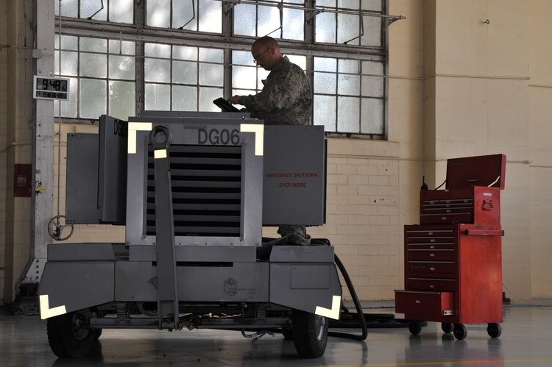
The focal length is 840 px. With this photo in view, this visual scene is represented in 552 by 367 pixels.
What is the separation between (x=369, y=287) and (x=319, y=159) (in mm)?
8383

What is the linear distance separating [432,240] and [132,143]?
3883mm

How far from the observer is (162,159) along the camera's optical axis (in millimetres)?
5144

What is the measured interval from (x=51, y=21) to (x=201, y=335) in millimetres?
5223

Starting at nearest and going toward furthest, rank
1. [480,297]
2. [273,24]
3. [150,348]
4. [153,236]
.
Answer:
1. [153,236]
2. [150,348]
3. [480,297]
4. [273,24]

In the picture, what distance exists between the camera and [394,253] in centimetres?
1389

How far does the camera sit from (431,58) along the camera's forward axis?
1410cm

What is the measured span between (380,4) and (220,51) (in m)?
2.96

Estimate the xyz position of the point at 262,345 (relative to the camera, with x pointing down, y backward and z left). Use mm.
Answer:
(1365, -7111, 115)

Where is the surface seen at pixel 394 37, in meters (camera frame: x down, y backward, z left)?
(-2.45, -14.22, -2.00)

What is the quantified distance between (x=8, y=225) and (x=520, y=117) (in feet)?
27.8

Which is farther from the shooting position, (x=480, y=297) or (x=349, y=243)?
(x=349, y=243)

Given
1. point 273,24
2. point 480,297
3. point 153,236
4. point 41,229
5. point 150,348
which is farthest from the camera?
point 273,24

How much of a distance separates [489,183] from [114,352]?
406 cm

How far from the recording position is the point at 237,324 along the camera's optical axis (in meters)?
5.42

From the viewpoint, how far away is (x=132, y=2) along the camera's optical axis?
12.8 metres

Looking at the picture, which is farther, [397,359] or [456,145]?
[456,145]

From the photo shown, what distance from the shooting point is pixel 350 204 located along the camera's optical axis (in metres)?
13.7

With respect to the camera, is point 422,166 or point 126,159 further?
point 422,166

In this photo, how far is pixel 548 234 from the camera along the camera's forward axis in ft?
48.0

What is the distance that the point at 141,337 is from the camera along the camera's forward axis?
7.85m

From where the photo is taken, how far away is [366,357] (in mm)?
6257

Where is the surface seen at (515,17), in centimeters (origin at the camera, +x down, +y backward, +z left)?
(-283, -1439, -407)
